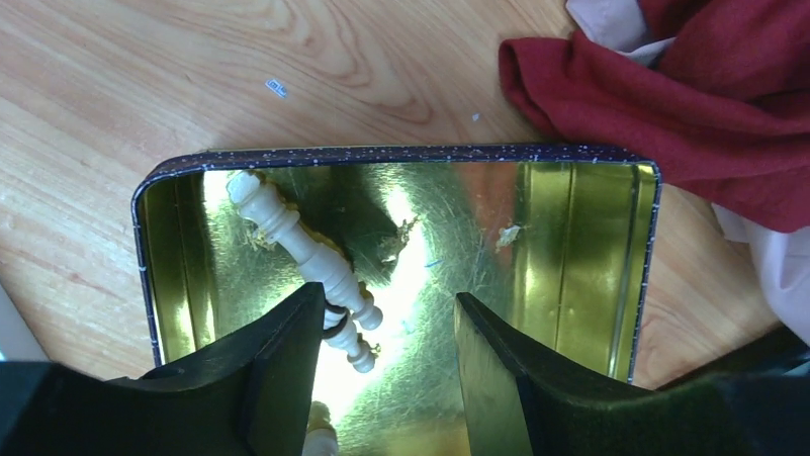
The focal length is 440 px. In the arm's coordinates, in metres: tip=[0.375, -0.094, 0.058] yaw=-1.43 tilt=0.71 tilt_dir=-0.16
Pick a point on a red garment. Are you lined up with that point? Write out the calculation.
Red garment: at (710, 115)
Spot straight below the gripper: (364, 268)
Error right in the image ≈ 0.109 m
Error up in the image ≈ 0.063 m
Image right, in the arm's axes = (cos(yaw), sin(yaw)) = (cos(-1.43), sin(-1.43)) = (0.140, -0.990)
Image up, in the arm's axes = (-sin(yaw), cos(yaw)) = (0.990, 0.140)
Move = error right × image right + error up × image up = 0.109 × (0.140, -0.990) + 0.063 × (0.990, 0.140) = (0.078, -0.099) m
Goal = tip + move = (0.375, -0.094) + (0.078, -0.099) = (0.453, -0.193) m
Length of the move = √(0.078² + (-0.099)²) = 0.126 m
Lined up (within 0.02 m)? 0.126 ≥ 0.02, so no
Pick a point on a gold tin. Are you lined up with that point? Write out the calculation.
Gold tin: at (511, 223)
Spot straight below the gripper: (364, 268)
Error right in the image ≈ 0.067 m
Error up in the image ≈ 0.018 m
Image right, in the arm's axes = (cos(yaw), sin(yaw)) = (cos(-1.43), sin(-1.43)) = (0.140, -0.990)
Image up, in the arm's axes = (-sin(yaw), cos(yaw)) = (0.990, 0.140)
Move = error right × image right + error up × image up = 0.067 × (0.140, -0.990) + 0.018 × (0.990, 0.140) = (0.027, -0.064) m
Goal = tip + move = (0.375, -0.094) + (0.027, -0.064) = (0.402, -0.158) m
Length of the move = √(0.027² + (-0.064)²) = 0.069 m
Lined up (within 0.02 m)? 0.069 ≥ 0.02, so no
